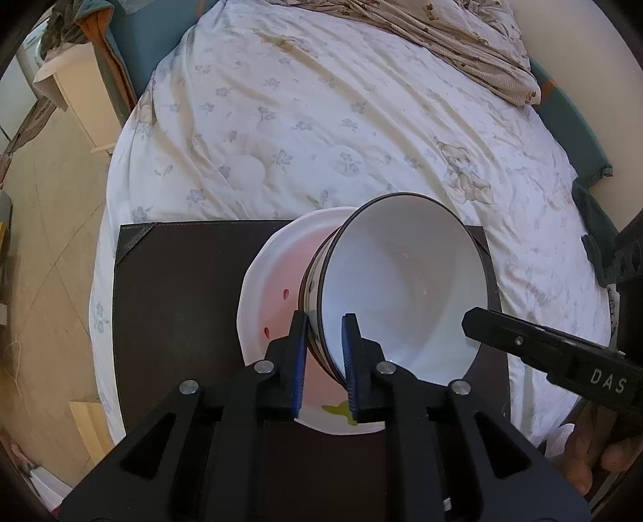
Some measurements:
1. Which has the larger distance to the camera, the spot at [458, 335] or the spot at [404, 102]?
the spot at [404, 102]
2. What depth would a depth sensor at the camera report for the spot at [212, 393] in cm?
6.6 cm
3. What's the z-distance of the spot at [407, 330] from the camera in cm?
15.1 cm
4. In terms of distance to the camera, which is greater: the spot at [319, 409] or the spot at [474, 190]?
the spot at [474, 190]
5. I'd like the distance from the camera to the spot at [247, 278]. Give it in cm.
18.0 cm
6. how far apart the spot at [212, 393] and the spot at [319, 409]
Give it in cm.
13.2 cm
